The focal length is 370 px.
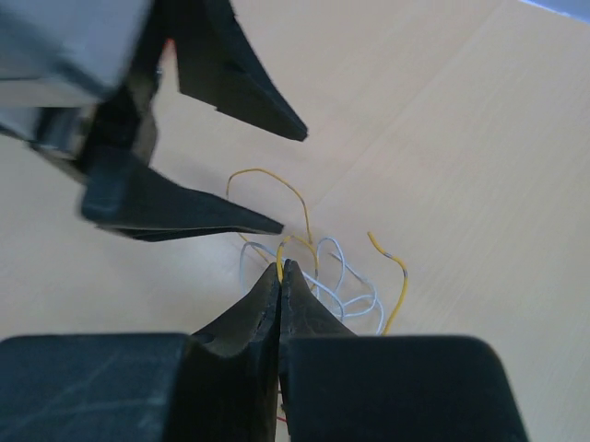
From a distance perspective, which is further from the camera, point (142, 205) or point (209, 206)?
point (209, 206)

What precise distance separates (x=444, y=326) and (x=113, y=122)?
0.243 meters

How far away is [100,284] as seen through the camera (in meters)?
0.300

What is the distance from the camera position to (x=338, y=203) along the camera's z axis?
31.6 cm

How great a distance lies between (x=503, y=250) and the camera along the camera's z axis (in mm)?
284

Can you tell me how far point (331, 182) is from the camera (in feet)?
1.074

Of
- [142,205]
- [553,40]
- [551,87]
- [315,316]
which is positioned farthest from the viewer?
[553,40]

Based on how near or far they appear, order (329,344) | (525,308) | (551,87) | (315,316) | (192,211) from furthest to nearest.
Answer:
1. (551,87)
2. (525,308)
3. (192,211)
4. (315,316)
5. (329,344)

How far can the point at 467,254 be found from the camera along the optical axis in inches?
11.21

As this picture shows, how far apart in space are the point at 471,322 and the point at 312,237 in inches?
5.33

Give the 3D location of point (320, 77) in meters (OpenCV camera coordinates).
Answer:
(0.025, -0.157, 0.391)

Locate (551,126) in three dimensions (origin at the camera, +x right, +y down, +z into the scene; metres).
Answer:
(0.237, -0.091, 0.335)

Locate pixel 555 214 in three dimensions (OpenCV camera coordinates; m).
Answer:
(0.211, -0.008, 0.295)

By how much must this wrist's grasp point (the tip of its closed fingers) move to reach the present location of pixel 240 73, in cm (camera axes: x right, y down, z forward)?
(-2.1, -8.9, 1.8)

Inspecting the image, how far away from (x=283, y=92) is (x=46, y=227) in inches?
10.42

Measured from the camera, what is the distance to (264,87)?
0.585 feet

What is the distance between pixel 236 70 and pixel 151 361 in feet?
0.520

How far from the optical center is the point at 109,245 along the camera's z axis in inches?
12.48

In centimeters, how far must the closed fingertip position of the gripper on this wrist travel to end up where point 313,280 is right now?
13.8

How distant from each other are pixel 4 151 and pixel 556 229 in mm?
533

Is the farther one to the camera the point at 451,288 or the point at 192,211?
the point at 451,288

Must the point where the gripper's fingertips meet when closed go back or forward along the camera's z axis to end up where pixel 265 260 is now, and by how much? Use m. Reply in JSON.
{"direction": "forward", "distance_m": 0.149}

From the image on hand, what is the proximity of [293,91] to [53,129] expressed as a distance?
30.6 cm

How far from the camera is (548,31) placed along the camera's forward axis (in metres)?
0.395

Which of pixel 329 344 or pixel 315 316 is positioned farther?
pixel 315 316

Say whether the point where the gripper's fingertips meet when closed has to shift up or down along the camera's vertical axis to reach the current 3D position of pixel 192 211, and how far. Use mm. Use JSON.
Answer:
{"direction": "up", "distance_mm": 24}

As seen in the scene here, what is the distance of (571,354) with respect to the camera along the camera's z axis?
0.246m
